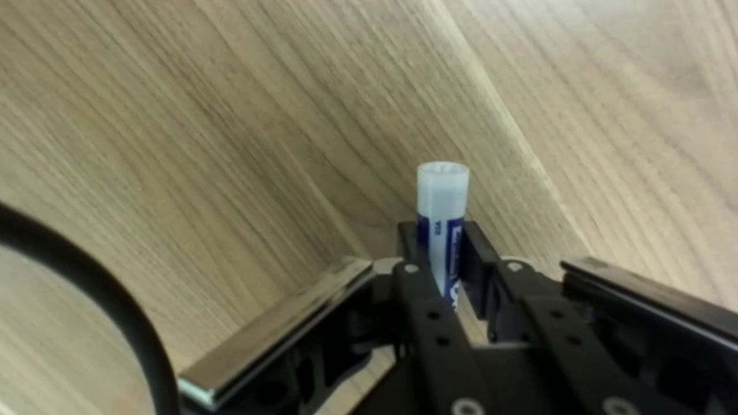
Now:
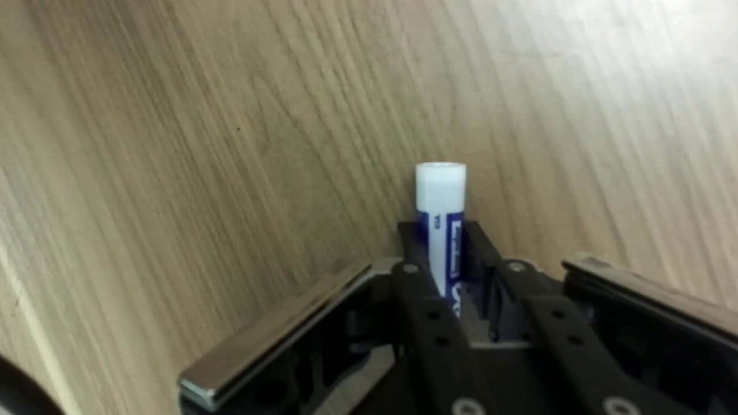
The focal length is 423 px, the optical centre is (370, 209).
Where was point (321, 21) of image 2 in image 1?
[29, 135]
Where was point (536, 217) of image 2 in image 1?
[213, 232]
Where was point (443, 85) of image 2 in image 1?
[124, 163]
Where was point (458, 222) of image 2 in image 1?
moved
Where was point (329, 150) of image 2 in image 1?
[76, 216]
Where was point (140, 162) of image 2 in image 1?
out of view
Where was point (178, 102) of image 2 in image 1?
out of view
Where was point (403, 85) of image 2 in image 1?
[100, 168]
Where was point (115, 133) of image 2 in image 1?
out of view
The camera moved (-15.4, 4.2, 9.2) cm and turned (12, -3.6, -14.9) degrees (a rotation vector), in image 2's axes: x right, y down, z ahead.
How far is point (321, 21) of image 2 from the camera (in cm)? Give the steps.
Match in image 1: (29, 135)
Lens distortion: small
With the camera's turn undone = (29, 135) rotated by (-12, 3.6, 14.9) degrees = (98, 150)
Disparity in x = 98 - 321 = -223 px
Pixels from centre = 98 - 370 = -272 px
Depth = (focal length · move right - pixels from centre · move ahead) / disparity = (423 · (-15.4) - (-272) · 9.2) / (-223) = (-6514.2 - (-2502.4)) / (-223) = -4011.8 / (-223) = 18.0 cm
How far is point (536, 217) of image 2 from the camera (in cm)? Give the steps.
Match in image 1: (213, 232)
Lens distortion: small
With the camera's turn undone = (213, 232) rotated by (-12, 3.6, 14.9) degrees = (227, 282)
Disparity in x = 227 - 536 = -309 px
Pixels from centre = 227 - 370 = -143 px
Depth = (focal length · move right - pixels from centre · move ahead) / disparity = (423 · (-15.4) - (-143) · 9.2) / (-309) = (-6514.2 - (-1315.6)) / (-309) = -5198.6 / (-309) = 16.8 cm
